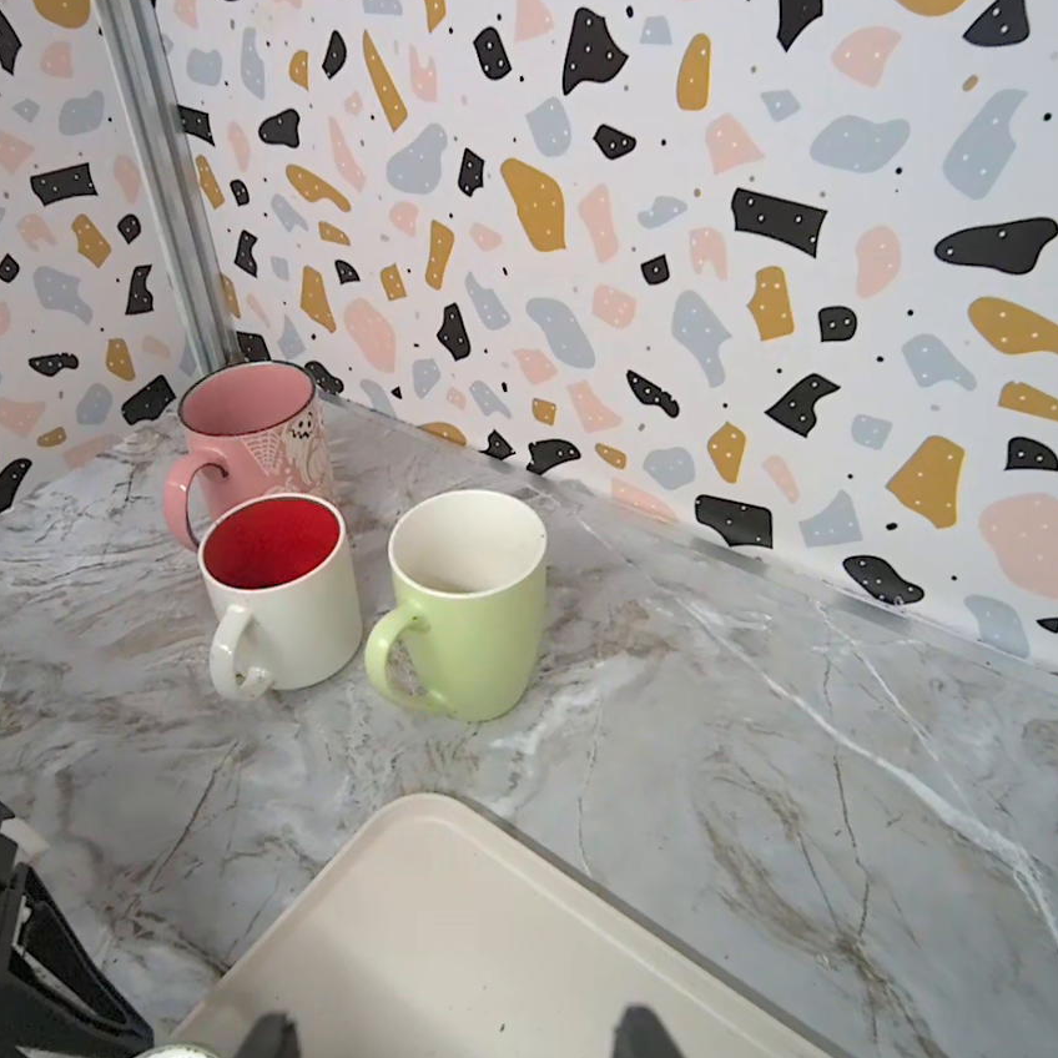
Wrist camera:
Q: After the wrist spins the camera half a turn around its viewing axis, where would the pink mug @ column 278, row 448 be relative to the green mug @ column 469, row 542: left or right?
A: Right.
Q: If the arm must approach the green mug @ column 469, row 542 from the side without crossing over the pink mug @ column 278, row 448 in the image, should it come from the left or right?
A: Right.
